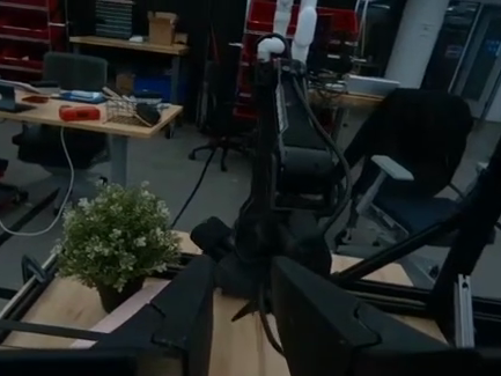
Operator: What is the depth value of the plant?
[1] 78.4 cm [2] 54.2 cm
Robot: [2] 54.2 cm
Operator: I need the width of the plant.
[1] 17.8 cm [2] 8.7 cm
Robot: [1] 17.8 cm
